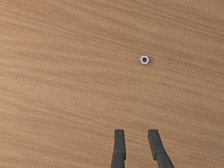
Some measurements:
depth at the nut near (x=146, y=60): 0.238 m
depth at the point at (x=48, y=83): 0.221 m
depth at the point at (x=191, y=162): 0.238 m
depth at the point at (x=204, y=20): 0.258 m
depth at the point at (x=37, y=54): 0.222 m
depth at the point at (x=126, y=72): 0.236 m
